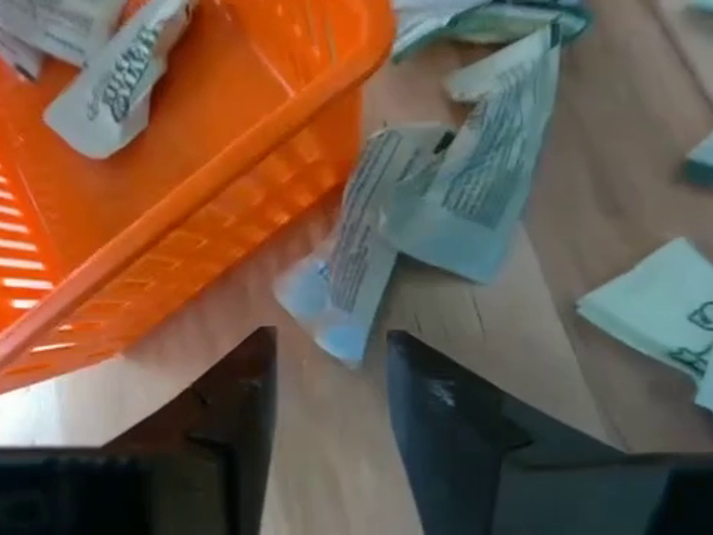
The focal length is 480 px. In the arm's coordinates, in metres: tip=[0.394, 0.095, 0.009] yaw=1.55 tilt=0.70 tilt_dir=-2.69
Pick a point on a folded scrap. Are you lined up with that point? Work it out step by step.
Folded scrap: at (358, 260)
Where the gripper would land if lowered vertically: (341, 356)
Error right in the picture ~ 0.006 m
Error up in the picture ~ 0.022 m
Picture right, in the arm's axes = (cos(yaw), sin(yaw)) = (cos(1.55), sin(1.55)) = (0.021, 1.000)
Picture up, in the arm's axes = (-sin(yaw), cos(yaw)) = (-1.000, 0.021)
Move = error right * picture right + error up * picture up = 0.006 * (0.021, 1.000) + 0.022 * (-1.000, 0.021) = (-0.022, 0.006) m
Target = tip + move = (0.394, 0.095) + (-0.022, 0.006) = (0.372, 0.101) m
Length of the move = sqrt((-0.022)**2 + 0.006**2) = 0.023 m
Lined up (within 0.02 m)? 0.023 >= 0.02, so no
